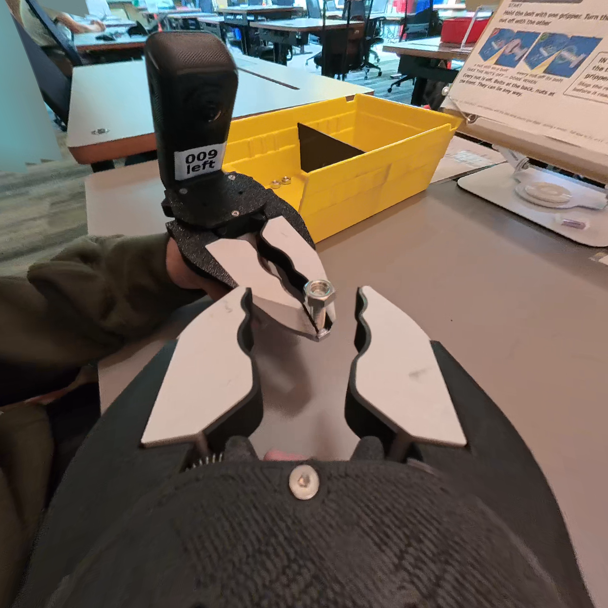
Can you measure the stand at pixel [554, 195] to the bolt at pixel [320, 315]? 47.7 centimetres
What's the depth to the nut at pixel [318, 290]? 15.0 centimetres
The spot at [315, 11] further away than the yellow bin at pixel [362, 191]? True or false? True
Compare the depth of the spot at [357, 55] and the spot at [485, 170]. Which is farther? The spot at [357, 55]
Range to the black divider at pixel [322, 148]? 41.0 centimetres
Is the bolt at pixel [320, 315] located more distant from the camera compared to the stand at pixel [554, 195]? True or false? False
Check: the spot at [142, 63] nearer than 200 centimetres to camera? True or false? True
Depth estimate for the spot at [134, 205], please. 42.4 centimetres
